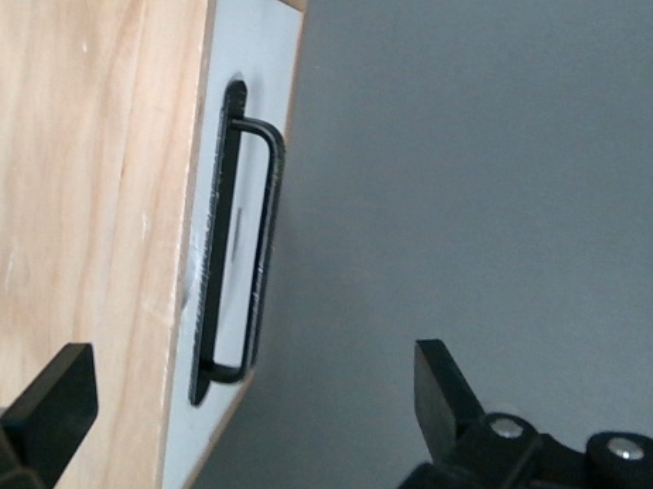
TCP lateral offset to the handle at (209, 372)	4.1 cm left
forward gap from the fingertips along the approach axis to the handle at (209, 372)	17.0 cm
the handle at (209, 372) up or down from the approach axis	down
